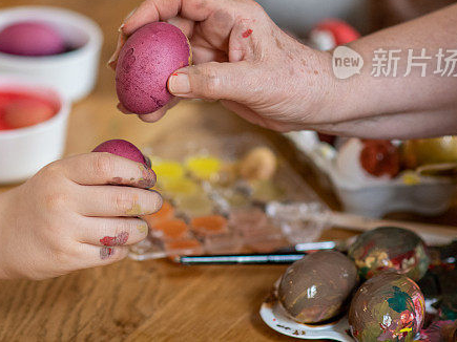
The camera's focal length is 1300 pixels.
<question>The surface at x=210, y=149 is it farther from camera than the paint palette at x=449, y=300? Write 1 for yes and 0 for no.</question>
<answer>1</answer>
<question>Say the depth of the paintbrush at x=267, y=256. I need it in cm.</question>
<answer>It's roughly 87.2 centimetres from the lens.</answer>
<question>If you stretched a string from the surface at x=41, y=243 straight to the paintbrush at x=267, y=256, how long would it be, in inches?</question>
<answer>Somewhere around 6.7 inches.</answer>
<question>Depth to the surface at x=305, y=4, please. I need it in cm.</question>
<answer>About 119.9 centimetres from the camera.</answer>
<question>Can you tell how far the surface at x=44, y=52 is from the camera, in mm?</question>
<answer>I'd estimate 1058 millimetres.</answer>
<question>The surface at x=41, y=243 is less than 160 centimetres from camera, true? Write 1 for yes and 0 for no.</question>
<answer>1</answer>
